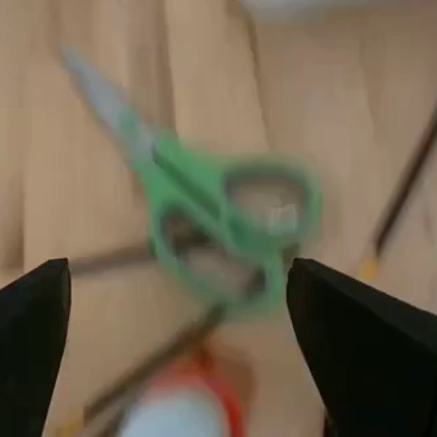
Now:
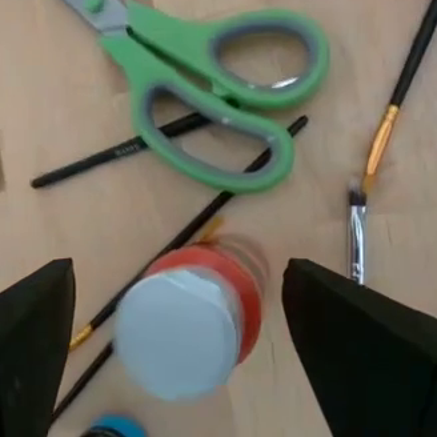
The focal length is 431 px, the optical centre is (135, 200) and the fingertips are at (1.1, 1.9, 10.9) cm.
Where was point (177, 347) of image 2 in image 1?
out of view
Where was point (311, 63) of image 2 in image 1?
[306, 206]
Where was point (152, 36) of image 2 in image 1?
[173, 161]
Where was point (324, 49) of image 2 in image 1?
[318, 197]
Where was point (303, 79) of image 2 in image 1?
[298, 219]
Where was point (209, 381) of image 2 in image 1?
out of view
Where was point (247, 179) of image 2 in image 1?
[241, 300]
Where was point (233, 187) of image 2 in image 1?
[228, 306]
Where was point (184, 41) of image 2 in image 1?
[200, 171]
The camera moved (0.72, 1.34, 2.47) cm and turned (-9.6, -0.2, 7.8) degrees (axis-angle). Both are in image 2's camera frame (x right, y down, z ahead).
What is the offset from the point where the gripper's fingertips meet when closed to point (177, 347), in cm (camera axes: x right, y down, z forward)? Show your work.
Same point in image 1: out of view, so can't triangulate
Depth by eye ≈ 10.4 cm
Right of the camera = (x - centre x) * depth / focal length = (177 - 135) * 10.4 / 431 = 1.0 cm
Down from the camera = (y - centre y) * depth / focal length = (347 - 200) * 10.4 / 431 = 3.5 cm
Offset = (right, down, depth) - fingertips = (1.0, 3.5, 10.4) - (1.1, 1.9, 10.9) = (-0.1, 1.6, -0.5) cm
Between the fingers? maybe
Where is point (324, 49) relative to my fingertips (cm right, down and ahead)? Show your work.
Same point in image 1: (318, 197)
Lens distortion: small
Without the rotation = (318, 197) rotated by (9.6, 0.2, -7.8) degrees = (316, 98)
Disparity in y = 98 - 49 = 49 px
Pixels from centre = 98 - 200 = -102 px
Depth = (focal length * move down - pixels from centre * move ahead) / disparity = (431 * 1.34 - (-102) * 2.47) / 49 = (577.54 - (-251.94)) / 49 = 829.48 / 49 = 16.9 cm
Right of the camera = (x - centre x) * depth / focal length = (324 - 135) * 16.9 / 431 = 7.4 cm
Down from the camera = (y - centre y) * depth / focal length = (49 - 200) * 16.9 / 431 = -5.9 cm
Offset = (right, down, depth) - fingertips = (7.4, -5.9, 16.9) - (1.1, 1.9, 10.9) = (6.3, -7.8, 6.0) cm
Between the fingers? no
